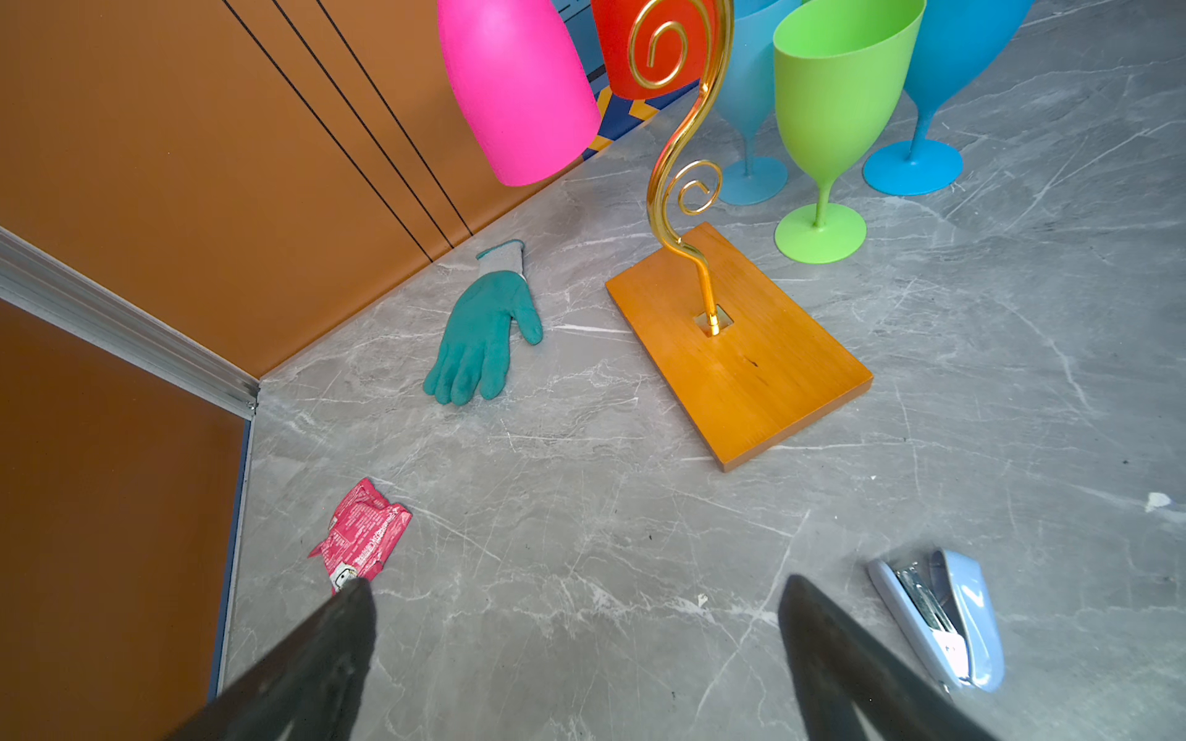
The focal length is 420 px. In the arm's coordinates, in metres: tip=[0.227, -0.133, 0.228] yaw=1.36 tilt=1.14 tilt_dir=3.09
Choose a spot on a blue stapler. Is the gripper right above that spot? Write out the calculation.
Blue stapler: at (945, 615)
Spot straight below the gripper: (689, 664)
Error right in the picture ≈ 0.136 m
Error up in the picture ≈ 0.014 m
Picture right, in the arm's axes = (cos(yaw), sin(yaw)) = (cos(1.36), sin(1.36)) = (0.209, 0.978)
Picture up, in the arm's axes = (-sin(yaw), cos(yaw)) = (-0.978, 0.209)
Move = error right × picture right + error up × picture up = 0.136 × (0.209, 0.978) + 0.014 × (-0.978, 0.209) = (0.015, 0.136) m
Target = tip + move = (0.227, -0.133) + (0.015, 0.136) = (0.242, 0.003) m
Distance to move = √(0.015² + 0.136²) = 0.137 m
Lined up (within 0.02 m)? 0.137 ≥ 0.02, so no
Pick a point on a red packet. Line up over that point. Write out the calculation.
Red packet: at (368, 523)
Spot straight below the gripper: (689, 664)
Error right in the picture ≈ -0.273 m
Error up in the picture ≈ 0.108 m
Picture right, in the arm's axes = (cos(yaw), sin(yaw)) = (cos(1.36), sin(1.36)) = (0.209, 0.978)
Picture up, in the arm's axes = (-sin(yaw), cos(yaw)) = (-0.978, 0.209)
Move = error right × picture right + error up × picture up = -0.273 × (0.209, 0.978) + 0.108 × (-0.978, 0.209) = (-0.163, -0.244) m
Target = tip + move = (0.227, -0.133) + (-0.163, -0.244) = (0.064, -0.377) m
Distance to move = √((-0.163)² + (-0.244)²) = 0.293 m
Lined up to begin with (within 0.02 m)? 0.293 ≥ 0.02, so no
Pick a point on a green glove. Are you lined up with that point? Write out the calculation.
Green glove: at (475, 343)
Spot straight below the gripper: (689, 664)
Error right in the picture ≈ -0.181 m
Error up in the picture ≈ 0.275 m
Picture right, in the arm's axes = (cos(yaw), sin(yaw)) = (cos(1.36), sin(1.36)) = (0.209, 0.978)
Picture up, in the arm's axes = (-sin(yaw), cos(yaw)) = (-0.978, 0.209)
Move = error right × picture right + error up × picture up = -0.181 × (0.209, 0.978) + 0.275 × (-0.978, 0.209) = (-0.307, -0.120) m
Target = tip + move = (0.227, -0.133) + (-0.307, -0.120) = (-0.080, -0.253) m
Distance to move = √((-0.307)² + (-0.120)²) = 0.330 m
Lined up (within 0.02 m)? 0.330 ≥ 0.02, so no
